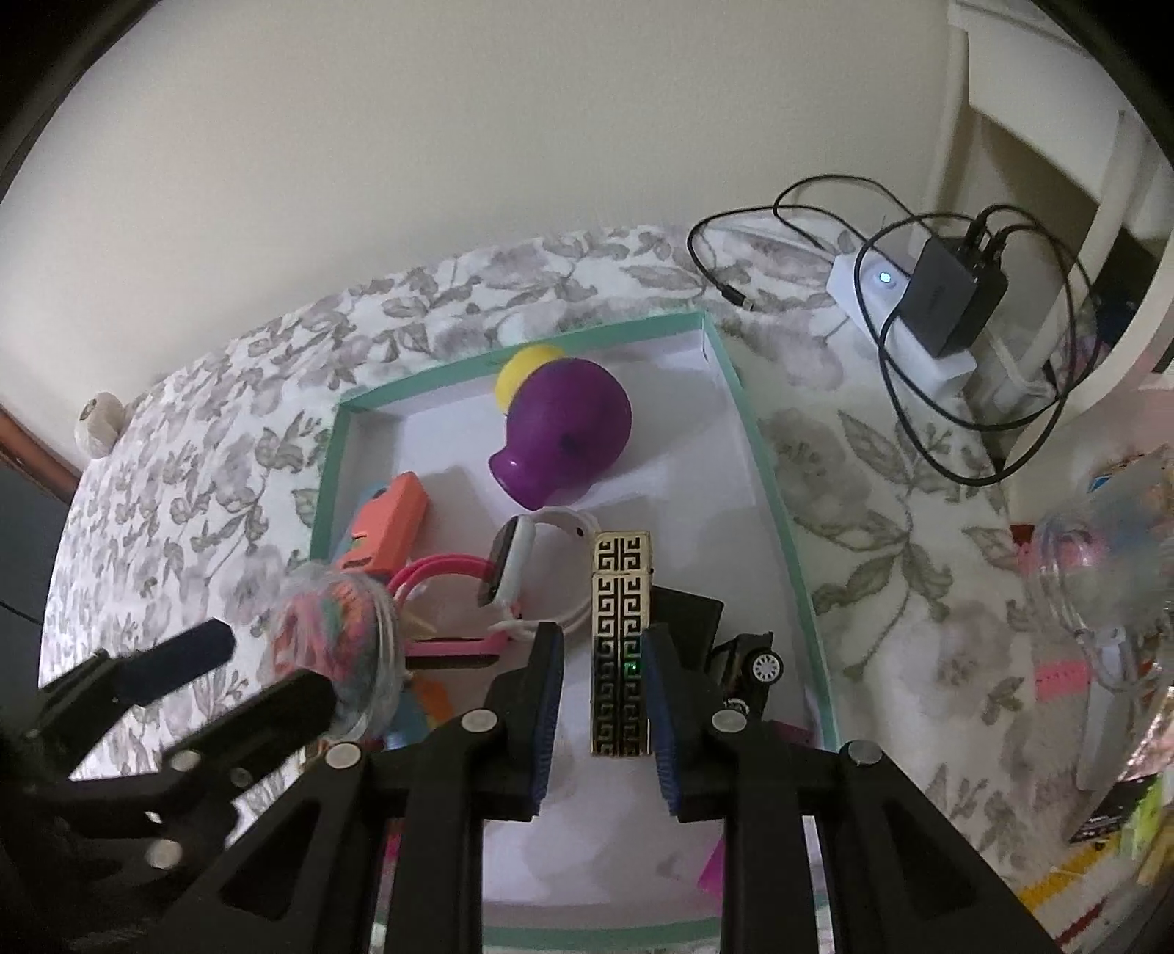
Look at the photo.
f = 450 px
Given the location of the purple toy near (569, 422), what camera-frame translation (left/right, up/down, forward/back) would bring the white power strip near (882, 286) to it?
Left: 19.6 centimeters, down: 11.0 centimeters, back: 3.6 centimeters.
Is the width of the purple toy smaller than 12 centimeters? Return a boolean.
True
